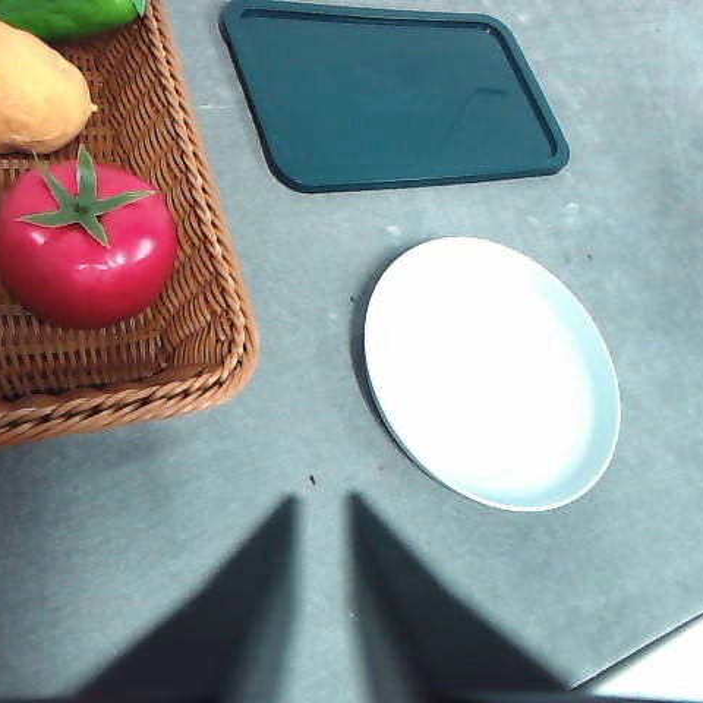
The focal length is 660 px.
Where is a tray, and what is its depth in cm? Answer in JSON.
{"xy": [394, 93], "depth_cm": 51.9}
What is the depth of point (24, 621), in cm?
29.6
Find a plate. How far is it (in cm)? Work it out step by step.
Position in the image: (491, 371)
Edge pixels: (385, 269), (597, 481)
Size in pixels = √((597 - 385)² + (481 - 269)²) = 300 px
True size ≈ 19.1 cm
Distance = focal length · true size / size in pixels = 660 · 19.1 / 300 = 42.0 cm
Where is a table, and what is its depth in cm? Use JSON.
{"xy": [284, 426], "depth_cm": 37.7}
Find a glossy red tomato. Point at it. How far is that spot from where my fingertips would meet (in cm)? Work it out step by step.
Where the fingertips would meet: pixel (329, 512), depth ≈ 12.3 cm
Glossy red tomato: pixel (85, 252), depth ≈ 29.1 cm
Forward = object depth - fingertip depth = 29.1 - 12.3 = 16.8 cm
Right of the fingertips ≈ -10.5 cm
Down from the fingertips ≈ -7.3 cm
Distance = √(forward² + right² + down²) = √(16.8² + (-10.5)² + (-7.3)²) = 21.1 cm
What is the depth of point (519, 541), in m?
0.403
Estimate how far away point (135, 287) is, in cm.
30.6
